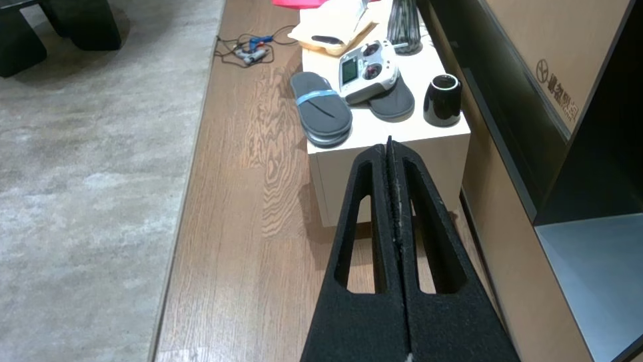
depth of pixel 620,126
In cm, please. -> 67.4 cm.
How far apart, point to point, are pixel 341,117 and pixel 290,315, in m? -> 0.538 m.
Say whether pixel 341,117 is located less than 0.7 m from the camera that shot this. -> No.
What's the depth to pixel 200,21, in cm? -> 221.0 cm.
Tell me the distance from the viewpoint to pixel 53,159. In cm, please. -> 164.5 cm.
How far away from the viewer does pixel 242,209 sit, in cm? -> 139.1 cm.
